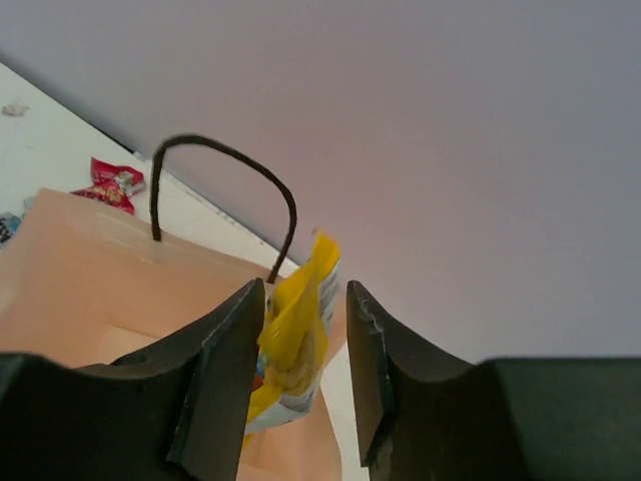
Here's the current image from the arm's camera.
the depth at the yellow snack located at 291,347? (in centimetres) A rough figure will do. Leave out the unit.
15
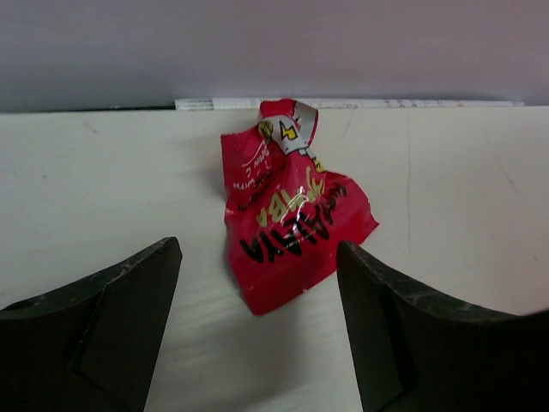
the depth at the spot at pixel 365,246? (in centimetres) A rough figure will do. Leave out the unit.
19
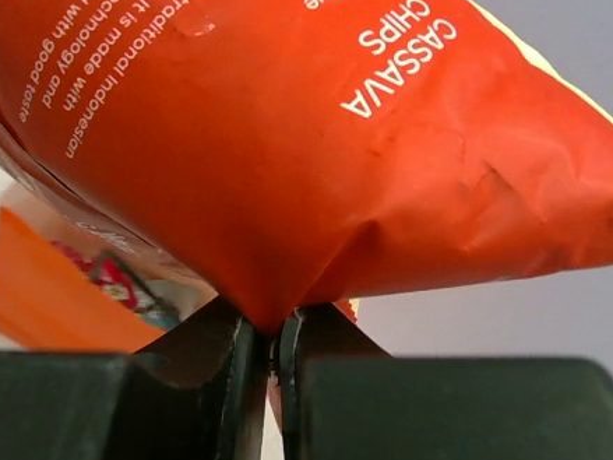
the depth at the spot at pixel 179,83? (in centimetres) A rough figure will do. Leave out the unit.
9
